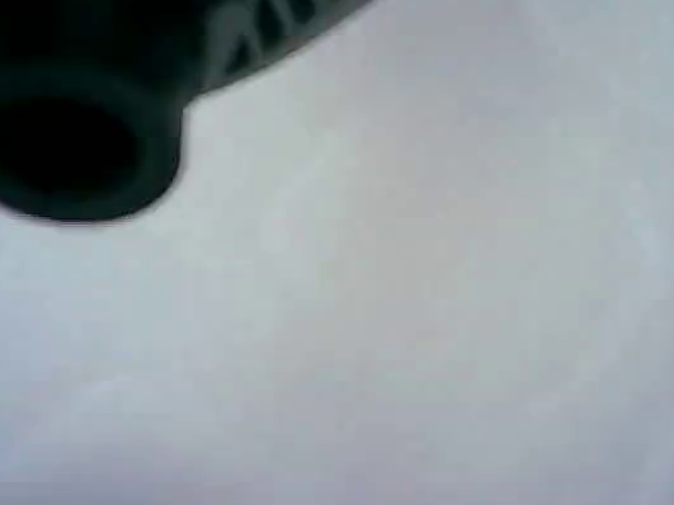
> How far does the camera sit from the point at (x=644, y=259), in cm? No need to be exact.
20cm
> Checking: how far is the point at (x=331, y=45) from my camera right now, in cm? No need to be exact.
18cm
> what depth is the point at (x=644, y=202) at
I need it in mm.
196mm
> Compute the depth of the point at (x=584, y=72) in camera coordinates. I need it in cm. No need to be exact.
18cm
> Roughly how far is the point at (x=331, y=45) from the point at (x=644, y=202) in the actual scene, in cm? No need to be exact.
12cm
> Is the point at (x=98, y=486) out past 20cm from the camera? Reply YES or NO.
YES
